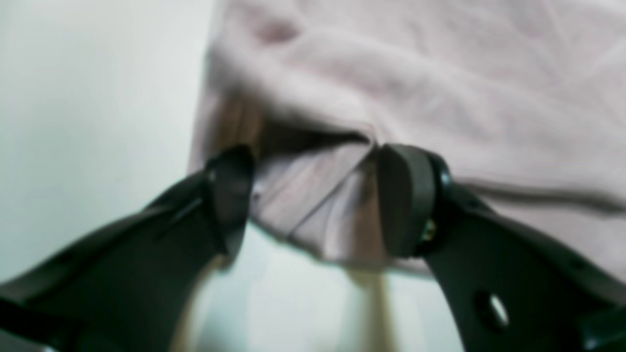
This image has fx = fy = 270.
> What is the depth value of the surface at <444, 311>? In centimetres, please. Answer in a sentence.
The depth of the surface at <444, 311> is 13.7cm.
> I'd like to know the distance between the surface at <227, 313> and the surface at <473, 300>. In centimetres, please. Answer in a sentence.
A straight line from the surface at <227, 313> to the surface at <473, 300> would be 9.7cm long.
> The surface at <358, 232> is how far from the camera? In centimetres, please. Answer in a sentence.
The surface at <358, 232> lies at roughly 12.2cm from the camera.
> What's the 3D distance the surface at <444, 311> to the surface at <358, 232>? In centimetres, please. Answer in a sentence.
The Euclidean distance from the surface at <444, 311> to the surface at <358, 232> measures 6.6cm.
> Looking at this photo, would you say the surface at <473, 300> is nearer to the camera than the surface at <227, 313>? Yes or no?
Yes.
